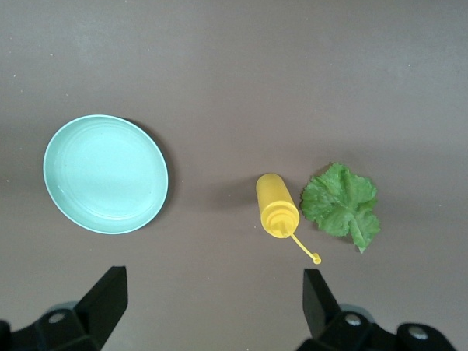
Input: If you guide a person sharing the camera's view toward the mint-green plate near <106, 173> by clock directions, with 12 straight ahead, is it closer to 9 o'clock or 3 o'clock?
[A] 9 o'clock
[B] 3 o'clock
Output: [A]
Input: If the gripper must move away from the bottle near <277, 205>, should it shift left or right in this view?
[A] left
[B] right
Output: [A]
